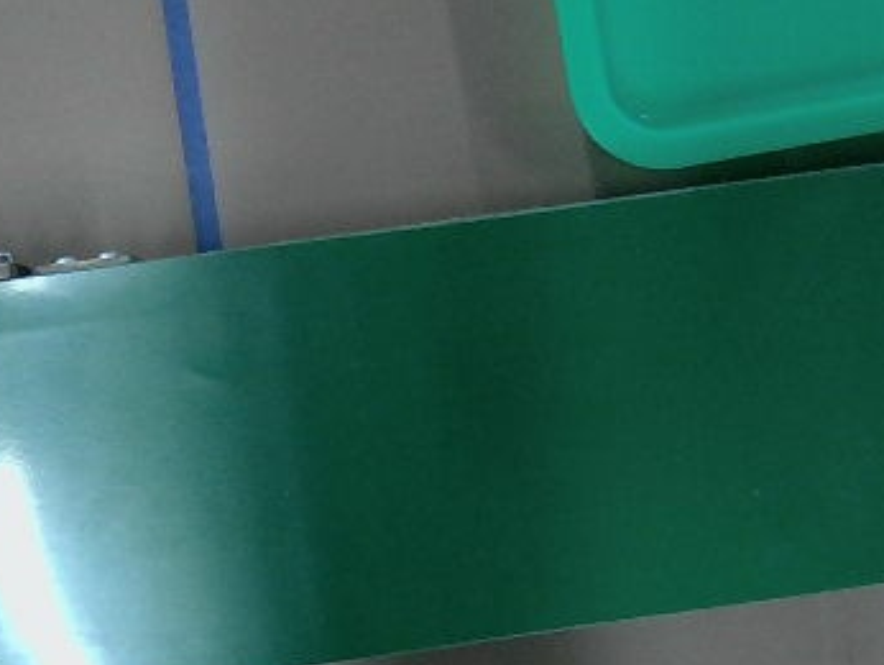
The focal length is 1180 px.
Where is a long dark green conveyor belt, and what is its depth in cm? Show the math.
Pixel: (430, 436)
Edge pixels: (492, 217), (544, 628)
Size in the image = √((544 − 492)² + (628 − 217)²) = 414 px
Real size ≈ 14.5 cm
Depth = focal length × real size / size in the image = 1180 × 14.5 / 414 = 41.3 cm
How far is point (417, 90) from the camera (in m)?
0.470
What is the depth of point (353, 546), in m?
0.416
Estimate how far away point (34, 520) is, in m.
0.412
